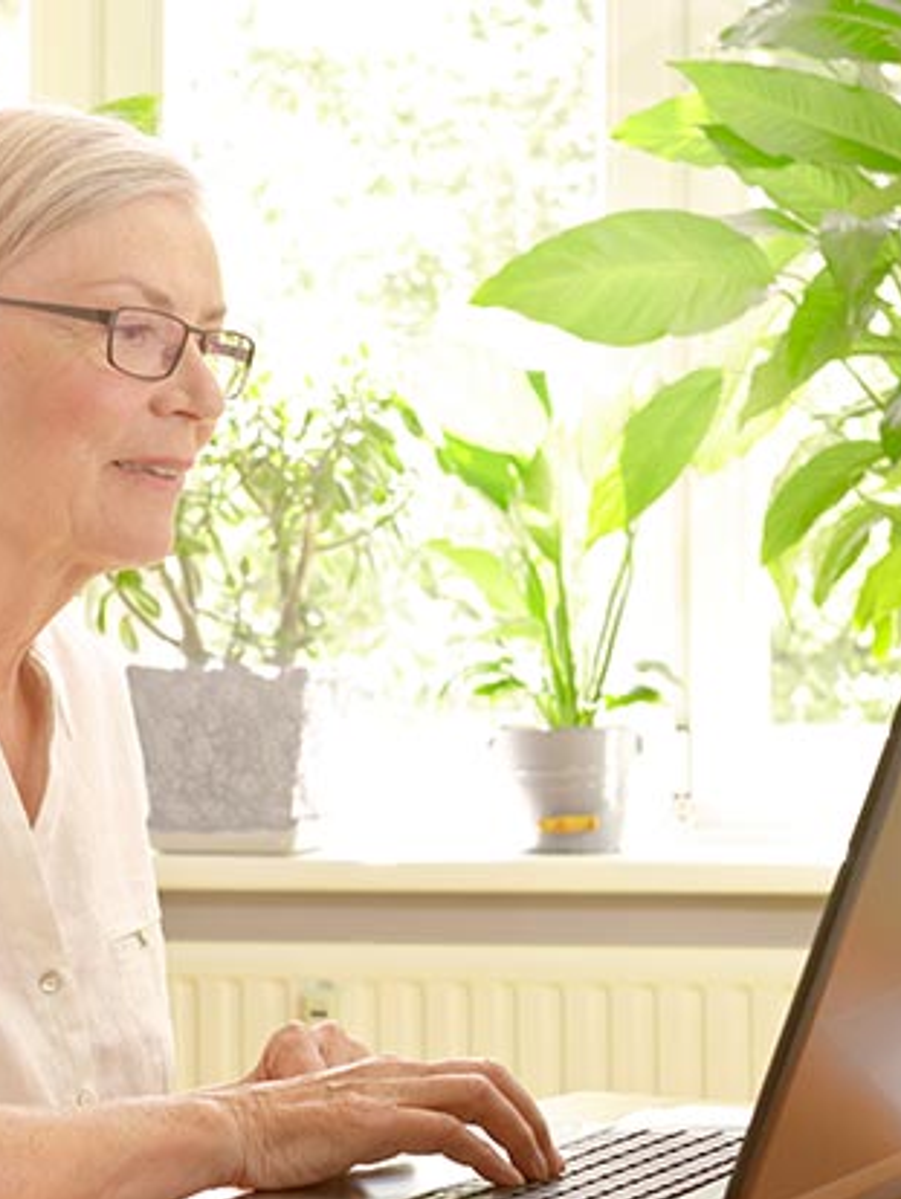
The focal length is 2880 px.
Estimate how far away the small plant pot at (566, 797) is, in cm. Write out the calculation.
Edges: (503, 746), (631, 746)
Physical span: about 14.8 cm
Span in the image = 631 - 503 = 128 px
Distance = focal length * physical span / span in the image = 2880 * 14.8 / 128 = 333.0 cm
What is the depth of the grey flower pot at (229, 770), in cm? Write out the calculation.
Edges: (217, 668), (217, 851)
Physical span: about 21.4 cm
Span in the image = 851 - 668 = 183 px
Distance = focal length * physical span / span in the image = 2880 * 21.4 / 183 = 336.8 cm
